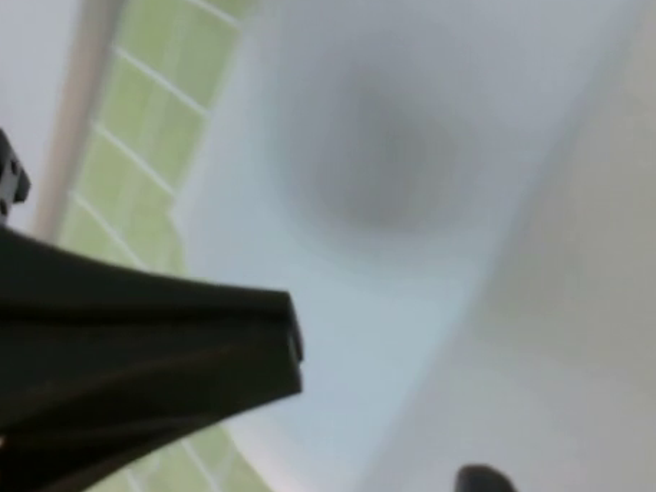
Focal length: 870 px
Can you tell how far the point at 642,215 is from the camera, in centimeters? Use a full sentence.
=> Relative to the camera, the point at 642,215 sits at a depth of 19.5 centimeters.
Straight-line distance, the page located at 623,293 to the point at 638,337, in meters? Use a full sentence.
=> Between the page located at 623,293 and the point at 638,337, the distance is 0.011 meters.
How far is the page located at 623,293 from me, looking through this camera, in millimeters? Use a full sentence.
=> The camera sees the page located at 623,293 at a depth of 196 millimeters.
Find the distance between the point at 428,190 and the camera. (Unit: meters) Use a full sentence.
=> From where the picture was taken, the point at 428,190 is about 0.248 meters away.
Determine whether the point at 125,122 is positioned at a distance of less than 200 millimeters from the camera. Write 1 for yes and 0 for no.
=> 0
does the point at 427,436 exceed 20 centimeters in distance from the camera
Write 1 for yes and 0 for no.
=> 1
